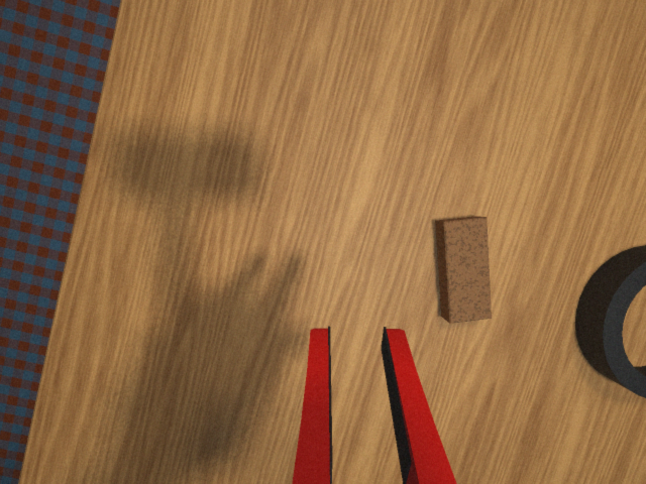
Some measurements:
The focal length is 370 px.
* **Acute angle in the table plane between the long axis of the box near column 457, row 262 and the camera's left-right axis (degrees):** 84°
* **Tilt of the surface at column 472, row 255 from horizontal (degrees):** 0°
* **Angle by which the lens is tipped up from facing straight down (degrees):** 8°
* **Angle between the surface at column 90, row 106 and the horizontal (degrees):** 0°
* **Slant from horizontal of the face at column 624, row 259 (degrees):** 90°
